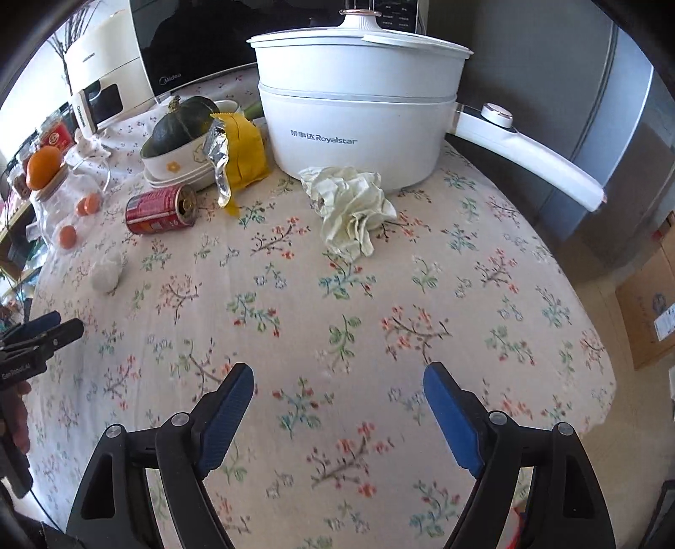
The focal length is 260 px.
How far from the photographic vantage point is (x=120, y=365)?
0.177m

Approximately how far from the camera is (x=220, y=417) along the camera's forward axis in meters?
0.077

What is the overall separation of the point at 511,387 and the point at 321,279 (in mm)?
183

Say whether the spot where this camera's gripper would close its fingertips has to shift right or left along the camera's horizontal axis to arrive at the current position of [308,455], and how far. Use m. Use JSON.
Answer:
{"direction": "left", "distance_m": 0.021}

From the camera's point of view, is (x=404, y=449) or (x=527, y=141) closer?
(x=404, y=449)

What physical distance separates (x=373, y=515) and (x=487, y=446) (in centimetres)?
12.1

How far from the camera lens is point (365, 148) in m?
0.205

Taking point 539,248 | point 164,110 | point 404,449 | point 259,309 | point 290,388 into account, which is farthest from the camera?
point 164,110

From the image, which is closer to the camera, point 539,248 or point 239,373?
point 239,373

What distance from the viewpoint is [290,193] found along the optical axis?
0.887 ft

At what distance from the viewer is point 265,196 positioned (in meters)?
0.270

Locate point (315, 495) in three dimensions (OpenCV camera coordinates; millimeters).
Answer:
(-16, 131, 135)

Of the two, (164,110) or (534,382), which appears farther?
(164,110)

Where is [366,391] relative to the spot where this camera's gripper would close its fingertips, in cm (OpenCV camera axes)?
(1.8, 2.9, 4.3)

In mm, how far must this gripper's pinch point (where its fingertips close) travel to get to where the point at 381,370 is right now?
60

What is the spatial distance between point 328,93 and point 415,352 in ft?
0.707

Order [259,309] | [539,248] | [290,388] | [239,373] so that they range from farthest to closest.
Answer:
[539,248], [259,309], [290,388], [239,373]

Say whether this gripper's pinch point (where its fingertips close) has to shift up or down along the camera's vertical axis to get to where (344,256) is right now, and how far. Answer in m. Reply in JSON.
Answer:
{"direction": "up", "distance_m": 0.072}

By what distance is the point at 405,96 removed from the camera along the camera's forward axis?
160 millimetres

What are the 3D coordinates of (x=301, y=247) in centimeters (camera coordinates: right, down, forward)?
(-3.4, -4.5, 23.3)

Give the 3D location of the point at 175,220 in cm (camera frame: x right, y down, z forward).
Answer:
(-17.5, -8.2, 22.9)

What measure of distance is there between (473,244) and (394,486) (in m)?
0.229

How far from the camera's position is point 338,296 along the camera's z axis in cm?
20.9

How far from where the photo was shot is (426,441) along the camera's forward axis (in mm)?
152

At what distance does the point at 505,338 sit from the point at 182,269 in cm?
30.9

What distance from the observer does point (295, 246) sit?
0.234 meters

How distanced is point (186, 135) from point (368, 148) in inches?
8.57
